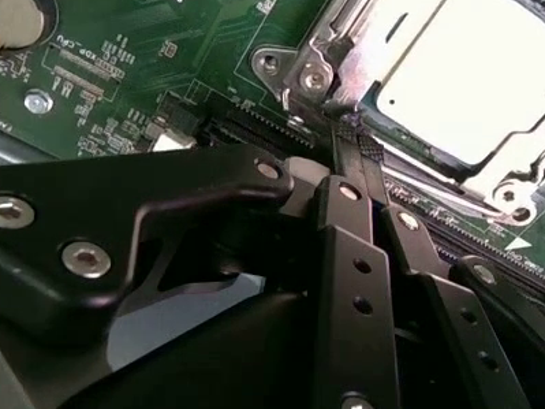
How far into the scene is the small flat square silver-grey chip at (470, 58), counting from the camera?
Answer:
I'd estimate 13.7 centimeters.
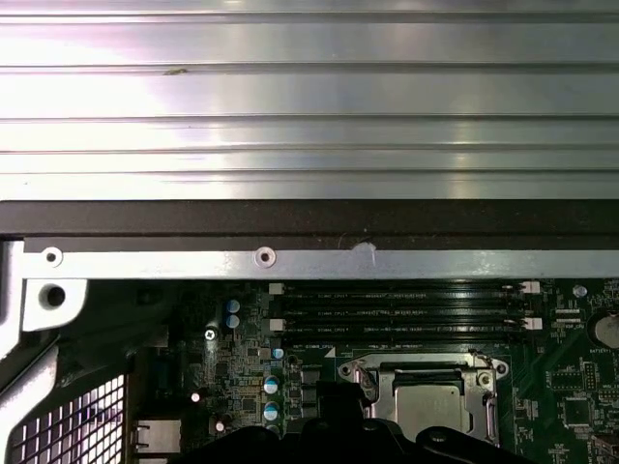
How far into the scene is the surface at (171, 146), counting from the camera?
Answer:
I'd estimate 27.4 centimeters.
